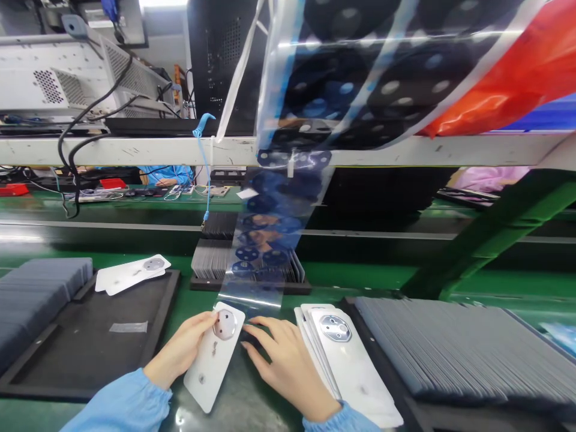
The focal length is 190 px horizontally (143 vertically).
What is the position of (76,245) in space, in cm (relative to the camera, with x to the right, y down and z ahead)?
(-159.0, 31.1, 104.0)

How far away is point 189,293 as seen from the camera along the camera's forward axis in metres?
0.439

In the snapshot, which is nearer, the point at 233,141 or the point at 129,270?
the point at 233,141

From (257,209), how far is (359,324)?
0.374 metres

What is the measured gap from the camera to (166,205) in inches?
39.12

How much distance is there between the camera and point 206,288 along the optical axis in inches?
17.81

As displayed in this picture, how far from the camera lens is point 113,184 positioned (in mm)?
964

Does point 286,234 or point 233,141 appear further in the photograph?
point 286,234

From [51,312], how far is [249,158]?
0.575 metres

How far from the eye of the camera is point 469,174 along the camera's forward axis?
192.1cm

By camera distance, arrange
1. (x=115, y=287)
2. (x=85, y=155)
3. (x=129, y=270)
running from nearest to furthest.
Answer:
1. (x=85, y=155)
2. (x=115, y=287)
3. (x=129, y=270)

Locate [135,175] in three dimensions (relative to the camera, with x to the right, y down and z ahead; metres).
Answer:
(-1.422, -0.535, 1.507)

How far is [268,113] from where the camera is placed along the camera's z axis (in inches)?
6.33

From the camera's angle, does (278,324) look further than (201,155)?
Yes

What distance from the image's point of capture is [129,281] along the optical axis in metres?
0.376

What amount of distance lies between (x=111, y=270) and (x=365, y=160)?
0.643 m

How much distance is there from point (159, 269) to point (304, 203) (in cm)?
42.7

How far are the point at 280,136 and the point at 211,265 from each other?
0.413 metres

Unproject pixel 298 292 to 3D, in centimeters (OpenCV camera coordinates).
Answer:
(2.1, 25.4, 51.7)

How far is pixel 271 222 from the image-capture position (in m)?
0.366

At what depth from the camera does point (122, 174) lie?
140.6cm

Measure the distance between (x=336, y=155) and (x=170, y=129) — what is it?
0.845 ft

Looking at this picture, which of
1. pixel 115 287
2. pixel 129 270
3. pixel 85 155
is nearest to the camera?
pixel 85 155
